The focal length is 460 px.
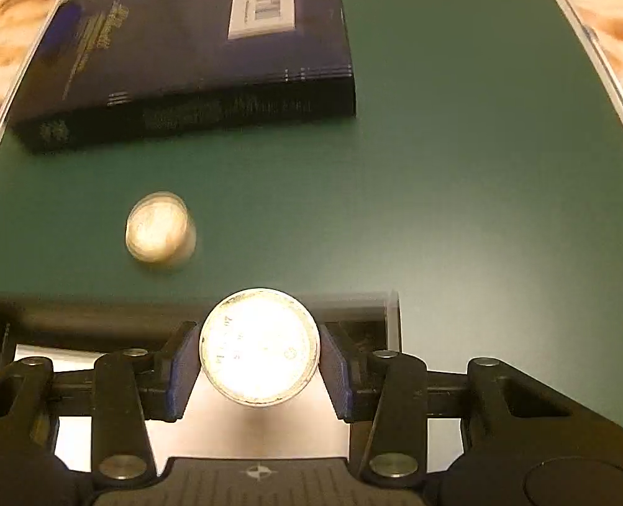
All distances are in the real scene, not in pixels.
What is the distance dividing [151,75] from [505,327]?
0.937 ft

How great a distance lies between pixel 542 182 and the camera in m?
0.290

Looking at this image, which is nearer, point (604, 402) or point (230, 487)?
point (230, 487)

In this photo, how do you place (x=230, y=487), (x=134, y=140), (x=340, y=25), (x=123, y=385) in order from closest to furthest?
(x=230, y=487) < (x=123, y=385) < (x=340, y=25) < (x=134, y=140)

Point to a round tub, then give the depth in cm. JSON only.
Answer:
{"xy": [260, 347], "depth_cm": 13.6}

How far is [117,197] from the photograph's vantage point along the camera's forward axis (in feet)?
1.034

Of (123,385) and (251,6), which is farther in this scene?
(251,6)

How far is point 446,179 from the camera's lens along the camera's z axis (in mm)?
297

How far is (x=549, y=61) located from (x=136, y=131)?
0.343m

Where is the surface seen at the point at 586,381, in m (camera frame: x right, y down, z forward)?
(0.165, 0.078, 0.234)

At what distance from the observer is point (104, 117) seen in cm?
30.5

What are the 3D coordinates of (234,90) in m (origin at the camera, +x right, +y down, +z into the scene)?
(-0.050, -0.107, 0.292)

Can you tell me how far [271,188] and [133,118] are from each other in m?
0.114

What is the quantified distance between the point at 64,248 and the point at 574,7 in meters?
0.506

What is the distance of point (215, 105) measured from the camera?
30.2cm

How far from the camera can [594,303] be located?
0.826ft

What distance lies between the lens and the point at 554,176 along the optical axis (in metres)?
0.290

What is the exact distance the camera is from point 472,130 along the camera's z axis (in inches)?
12.26
